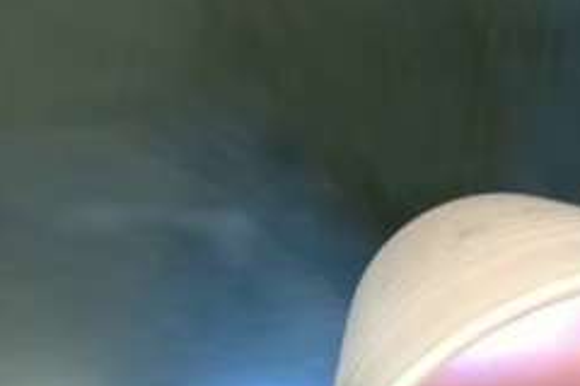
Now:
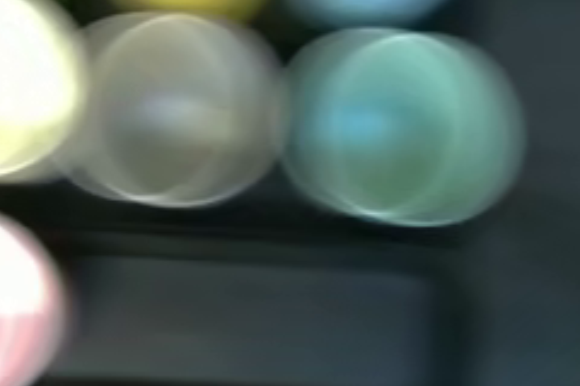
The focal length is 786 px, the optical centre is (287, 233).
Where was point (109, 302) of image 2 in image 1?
out of view
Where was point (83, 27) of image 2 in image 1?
out of view
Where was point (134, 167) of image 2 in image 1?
out of view
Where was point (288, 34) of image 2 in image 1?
out of view
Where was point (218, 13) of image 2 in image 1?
out of view
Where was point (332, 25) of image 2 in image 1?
out of view
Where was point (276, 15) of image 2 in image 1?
out of view
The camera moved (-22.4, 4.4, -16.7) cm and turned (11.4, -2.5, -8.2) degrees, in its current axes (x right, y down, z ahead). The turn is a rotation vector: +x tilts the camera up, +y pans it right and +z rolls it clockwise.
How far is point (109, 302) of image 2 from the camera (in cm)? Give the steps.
Match in image 1: out of view, so can't triangulate
Depth by eye ≈ 37.6 cm
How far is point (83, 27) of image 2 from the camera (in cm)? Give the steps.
Match in image 1: out of view, so can't triangulate
Depth by eye ≈ 36.0 cm
